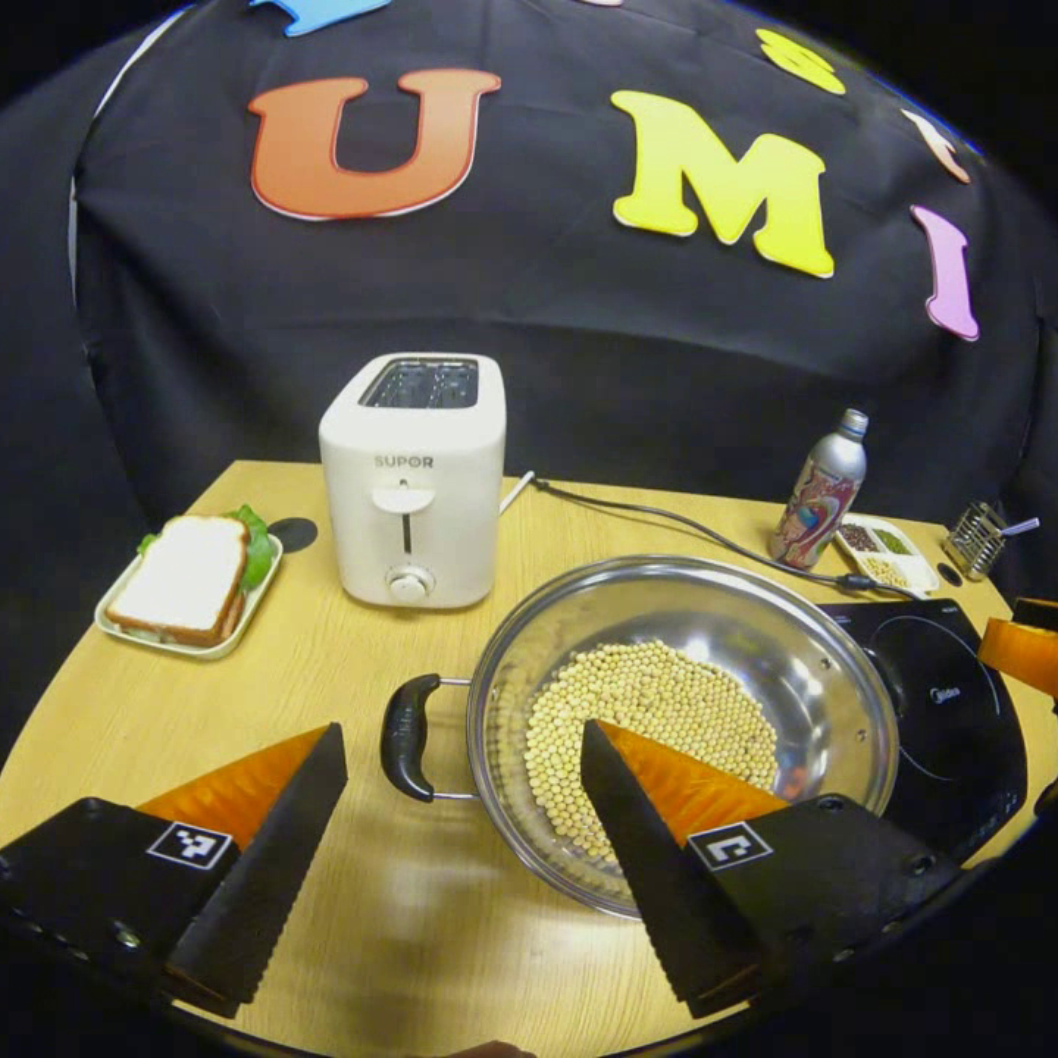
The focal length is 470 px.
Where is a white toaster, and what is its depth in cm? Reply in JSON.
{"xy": [410, 431], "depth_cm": 25.3}
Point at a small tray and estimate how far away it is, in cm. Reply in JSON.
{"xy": [215, 651], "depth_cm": 26.3}
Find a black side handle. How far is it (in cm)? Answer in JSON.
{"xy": [403, 725], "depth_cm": 18.7}
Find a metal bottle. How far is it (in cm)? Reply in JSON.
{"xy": [835, 465], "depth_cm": 32.3}
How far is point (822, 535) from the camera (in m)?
0.360
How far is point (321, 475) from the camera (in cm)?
47.3
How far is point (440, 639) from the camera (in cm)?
31.1
